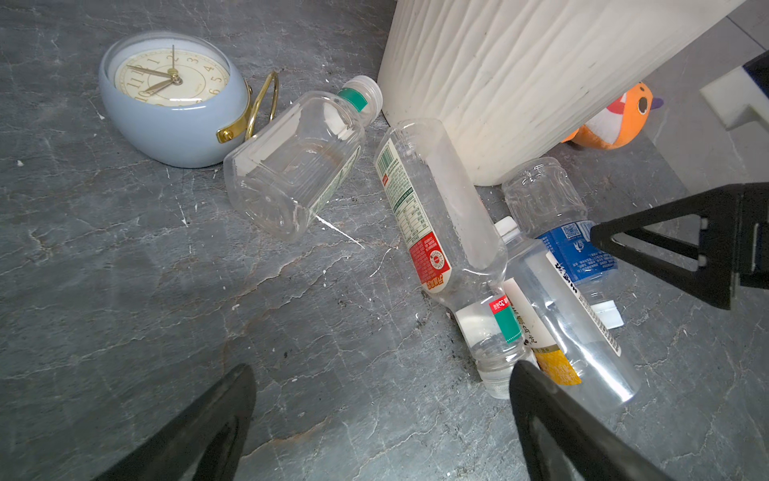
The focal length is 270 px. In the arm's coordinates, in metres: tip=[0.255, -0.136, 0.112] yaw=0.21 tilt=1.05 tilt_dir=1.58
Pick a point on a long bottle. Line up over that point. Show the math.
Long bottle: at (455, 244)
Where the gripper would land: (332, 394)
Error right in the image: about 0.069 m
Error up in the image: about 0.084 m
Image right, in the arm's axes = (cos(yaw), sin(yaw)) = (cos(0.21), sin(0.21)) = (0.978, 0.208)
Image up, in the arm's axes = (-sin(yaw), cos(yaw)) = (-0.208, 0.978)
Move = error right * image right + error up * image up = 0.069 * (0.978, 0.208) + 0.084 * (-0.208, 0.978) = (0.050, 0.097) m
New position = tip + move = (0.255, -0.136) + (0.050, 0.097) = (0.305, -0.039) m
Length of the move = sqrt(0.050^2 + 0.097^2) = 0.109 m
Already lined up (within 0.02 m)? 0.109 >= 0.02, so no
